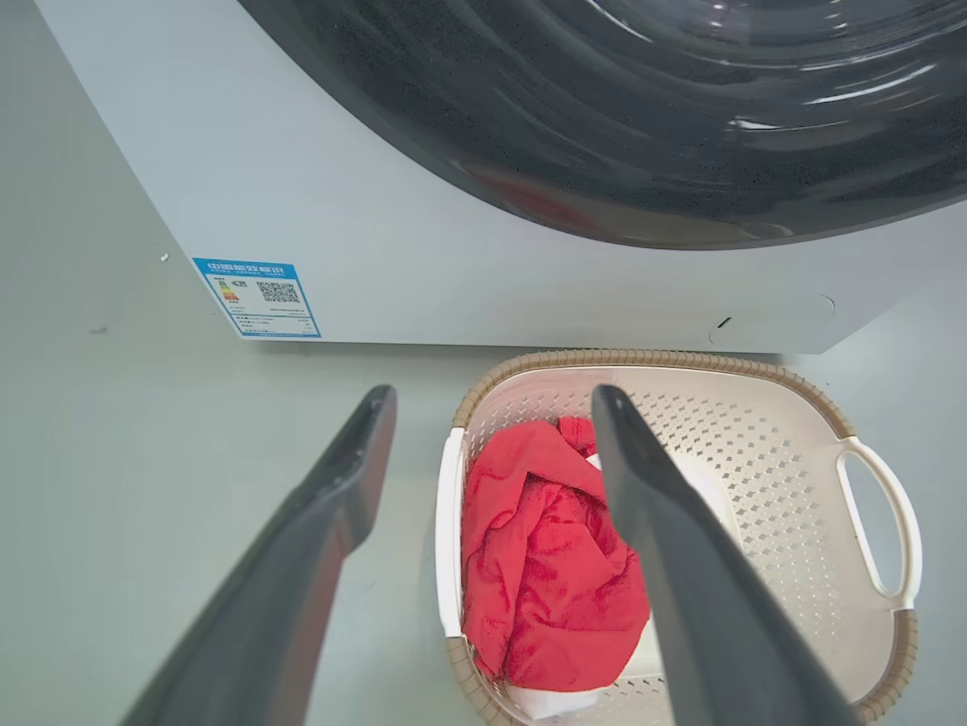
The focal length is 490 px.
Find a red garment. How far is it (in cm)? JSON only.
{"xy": [555, 593], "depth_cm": 29.2}
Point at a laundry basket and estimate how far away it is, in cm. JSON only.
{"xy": [743, 421], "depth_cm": 39.4}
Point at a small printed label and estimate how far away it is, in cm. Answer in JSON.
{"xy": [255, 288], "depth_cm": 37.2}
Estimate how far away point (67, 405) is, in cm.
43.6
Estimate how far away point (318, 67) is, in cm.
21.0
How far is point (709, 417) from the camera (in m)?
0.393
